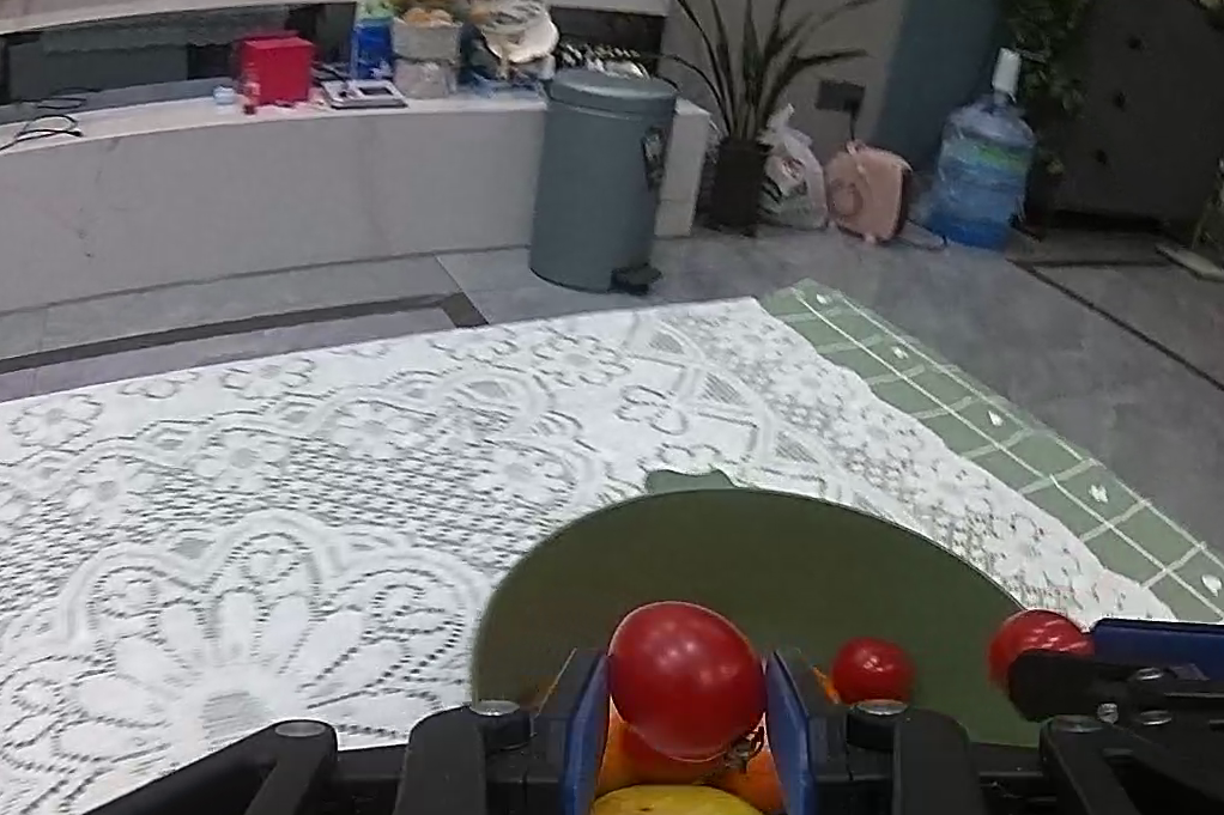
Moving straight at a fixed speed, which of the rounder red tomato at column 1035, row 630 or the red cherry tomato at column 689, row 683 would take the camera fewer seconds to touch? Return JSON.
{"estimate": "the red cherry tomato"}
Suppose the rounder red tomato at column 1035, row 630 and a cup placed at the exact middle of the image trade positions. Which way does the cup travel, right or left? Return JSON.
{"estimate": "right"}
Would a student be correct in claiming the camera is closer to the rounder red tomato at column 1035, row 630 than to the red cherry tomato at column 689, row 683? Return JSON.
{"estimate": "no"}
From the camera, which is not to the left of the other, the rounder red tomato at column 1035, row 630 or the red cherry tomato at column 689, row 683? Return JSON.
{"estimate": "the rounder red tomato"}
